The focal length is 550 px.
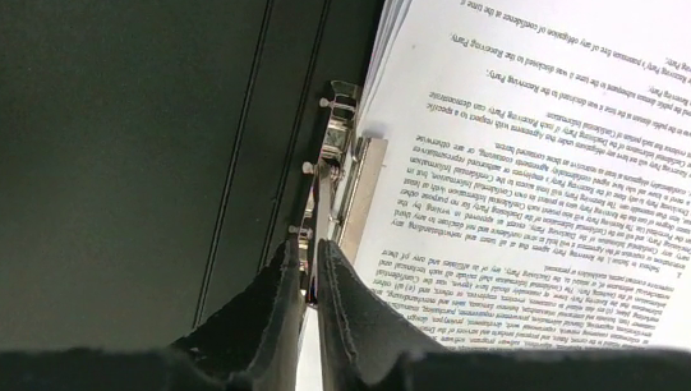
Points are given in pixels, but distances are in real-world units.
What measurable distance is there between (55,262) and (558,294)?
0.216m

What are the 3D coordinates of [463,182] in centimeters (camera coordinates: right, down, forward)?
(4.7, -0.5, 22.6)

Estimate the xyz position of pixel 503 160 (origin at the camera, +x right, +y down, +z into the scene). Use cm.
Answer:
(6.4, -1.4, 23.0)

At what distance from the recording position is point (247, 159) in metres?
0.197

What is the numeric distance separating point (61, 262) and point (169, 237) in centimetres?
3.7

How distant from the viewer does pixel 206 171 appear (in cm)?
19.3

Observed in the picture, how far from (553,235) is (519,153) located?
0.148ft

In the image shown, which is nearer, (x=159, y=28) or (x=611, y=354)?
(x=611, y=354)

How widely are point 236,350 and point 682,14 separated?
246 millimetres

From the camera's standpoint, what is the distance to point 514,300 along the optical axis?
0.839ft

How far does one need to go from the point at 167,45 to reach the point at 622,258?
22.7 centimetres

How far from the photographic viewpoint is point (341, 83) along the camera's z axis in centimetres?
20.0

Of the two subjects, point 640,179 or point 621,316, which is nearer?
point 640,179

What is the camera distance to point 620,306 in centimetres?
28.1

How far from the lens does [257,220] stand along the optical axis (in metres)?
0.205

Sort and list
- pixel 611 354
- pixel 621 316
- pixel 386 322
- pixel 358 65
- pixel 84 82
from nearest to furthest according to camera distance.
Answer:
pixel 611 354 → pixel 386 322 → pixel 84 82 → pixel 358 65 → pixel 621 316

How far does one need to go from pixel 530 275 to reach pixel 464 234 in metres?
0.044

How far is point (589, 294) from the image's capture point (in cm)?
27.1

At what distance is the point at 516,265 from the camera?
0.817 feet

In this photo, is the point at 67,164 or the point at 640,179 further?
the point at 640,179

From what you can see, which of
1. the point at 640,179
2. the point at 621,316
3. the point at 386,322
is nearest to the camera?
the point at 386,322

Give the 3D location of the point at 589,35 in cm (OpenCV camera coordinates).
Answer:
(9.8, -6.4, 22.6)

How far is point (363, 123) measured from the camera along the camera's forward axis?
20.5 cm
